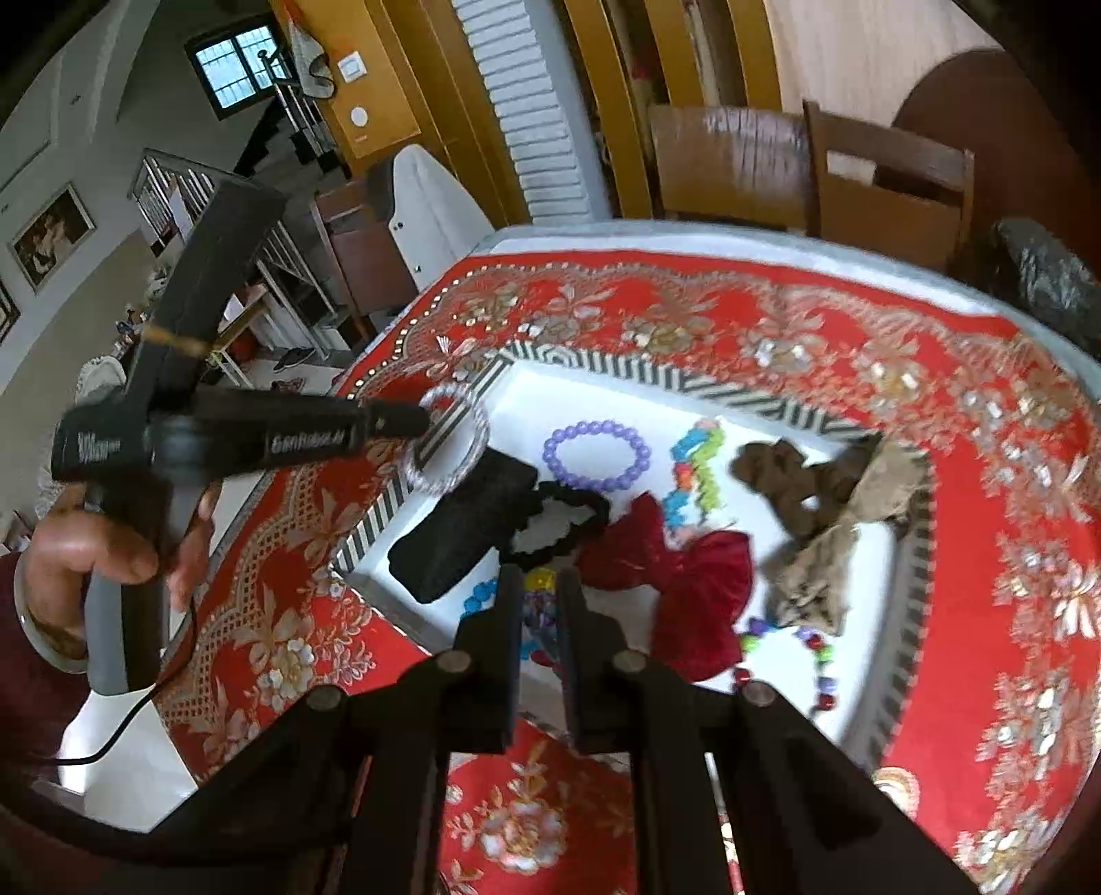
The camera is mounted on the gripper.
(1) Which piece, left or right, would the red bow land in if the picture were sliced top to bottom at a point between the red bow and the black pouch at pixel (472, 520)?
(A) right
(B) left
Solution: (A)
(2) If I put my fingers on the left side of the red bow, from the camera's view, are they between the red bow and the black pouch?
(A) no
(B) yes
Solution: (B)
